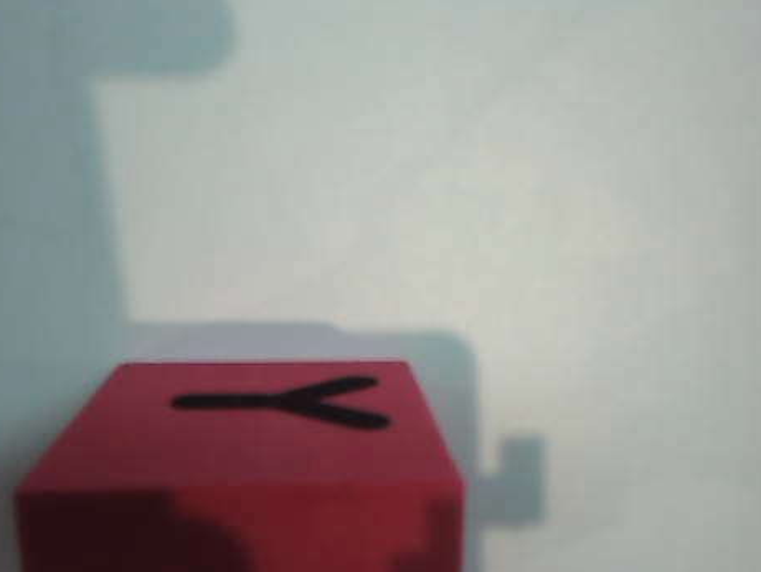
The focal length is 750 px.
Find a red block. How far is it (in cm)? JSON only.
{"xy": [238, 526], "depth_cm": 8.3}
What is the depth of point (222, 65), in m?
0.121
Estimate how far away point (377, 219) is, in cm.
12.8
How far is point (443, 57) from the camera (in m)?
0.123
